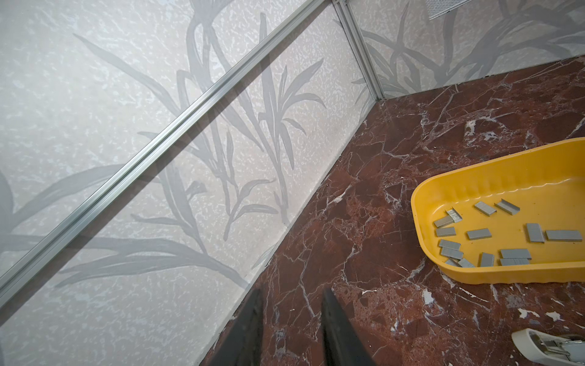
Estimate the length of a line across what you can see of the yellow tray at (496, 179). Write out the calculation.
True size ~ 17.4 cm
Edge pixels: (497, 158), (500, 282)
Size in pixels = sqrt((500 - 497)**2 + (282 - 158)**2) = 124 px
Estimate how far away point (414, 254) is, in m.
0.36
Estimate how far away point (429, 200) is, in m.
0.38
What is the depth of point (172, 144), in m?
0.43
